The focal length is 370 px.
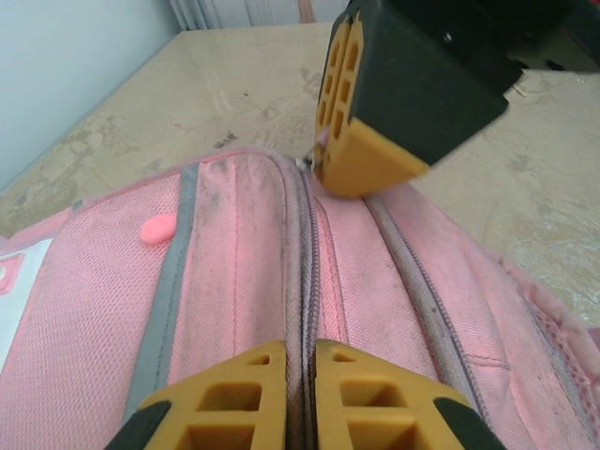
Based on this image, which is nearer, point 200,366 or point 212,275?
point 200,366

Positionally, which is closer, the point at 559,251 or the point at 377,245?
the point at 377,245

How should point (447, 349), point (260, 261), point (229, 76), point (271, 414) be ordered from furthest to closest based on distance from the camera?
point (229, 76) → point (260, 261) → point (447, 349) → point (271, 414)

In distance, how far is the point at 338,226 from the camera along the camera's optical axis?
0.443ft

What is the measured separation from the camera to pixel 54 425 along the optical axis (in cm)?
11.6

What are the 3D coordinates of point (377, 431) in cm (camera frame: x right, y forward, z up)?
(1.3, 6.0, -3.5)

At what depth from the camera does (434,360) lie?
0.103 metres

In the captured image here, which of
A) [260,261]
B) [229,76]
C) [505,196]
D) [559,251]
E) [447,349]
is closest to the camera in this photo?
[447,349]

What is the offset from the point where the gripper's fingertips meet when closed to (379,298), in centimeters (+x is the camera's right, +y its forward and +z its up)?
(2.5, 2.1, 1.0)

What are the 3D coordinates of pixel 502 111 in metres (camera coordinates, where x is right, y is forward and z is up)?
(0.071, 0.125, 0.038)

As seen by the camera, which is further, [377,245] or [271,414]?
[377,245]

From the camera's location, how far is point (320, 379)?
7.0 cm

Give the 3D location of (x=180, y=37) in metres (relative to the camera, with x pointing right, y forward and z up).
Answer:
(-0.221, 0.693, 0.353)

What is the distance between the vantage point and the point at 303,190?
131 mm

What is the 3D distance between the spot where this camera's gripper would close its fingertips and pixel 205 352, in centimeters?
3.3

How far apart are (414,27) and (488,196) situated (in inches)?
9.33

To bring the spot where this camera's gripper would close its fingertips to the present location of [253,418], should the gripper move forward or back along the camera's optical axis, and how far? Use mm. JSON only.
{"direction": "back", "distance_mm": 34}

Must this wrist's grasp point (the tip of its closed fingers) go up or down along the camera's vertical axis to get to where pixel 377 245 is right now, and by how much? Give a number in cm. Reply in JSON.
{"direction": "up", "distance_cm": 2.6}

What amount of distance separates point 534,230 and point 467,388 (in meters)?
0.231

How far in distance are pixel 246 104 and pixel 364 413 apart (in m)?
0.469

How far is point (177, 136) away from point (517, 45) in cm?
41.9

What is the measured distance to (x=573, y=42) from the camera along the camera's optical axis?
0.327 feet

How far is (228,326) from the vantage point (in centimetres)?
11.4

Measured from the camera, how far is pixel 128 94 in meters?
0.576

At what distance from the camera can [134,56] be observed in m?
0.709

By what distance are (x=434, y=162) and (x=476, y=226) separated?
18.9 centimetres
